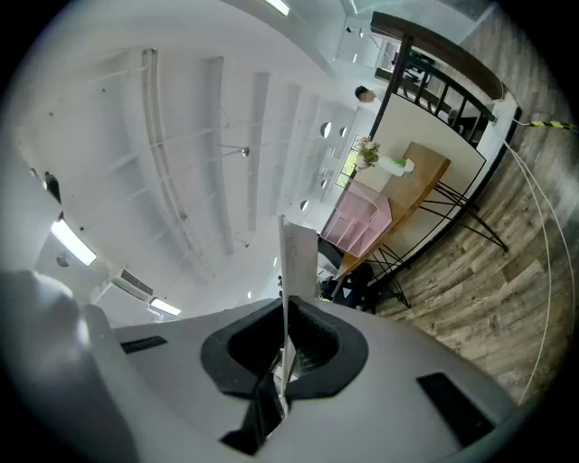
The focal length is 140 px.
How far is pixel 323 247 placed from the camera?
4.837 feet

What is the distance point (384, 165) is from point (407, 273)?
45.73 inches

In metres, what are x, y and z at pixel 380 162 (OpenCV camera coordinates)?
(0.552, -0.401, 0.675)

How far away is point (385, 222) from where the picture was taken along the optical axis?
1.937ft

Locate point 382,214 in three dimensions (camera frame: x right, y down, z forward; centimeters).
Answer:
(45.9, -7.2, 58.6)

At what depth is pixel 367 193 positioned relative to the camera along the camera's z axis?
72.8 cm

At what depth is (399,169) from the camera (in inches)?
24.85

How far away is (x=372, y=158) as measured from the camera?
688mm

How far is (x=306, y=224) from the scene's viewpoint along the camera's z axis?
640.1 cm

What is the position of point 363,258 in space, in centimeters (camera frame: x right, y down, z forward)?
(44.6, 17.0, 74.0)

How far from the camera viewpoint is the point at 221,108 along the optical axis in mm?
1813

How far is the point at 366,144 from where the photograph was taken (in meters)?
0.641

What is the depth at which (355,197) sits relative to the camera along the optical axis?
0.861m
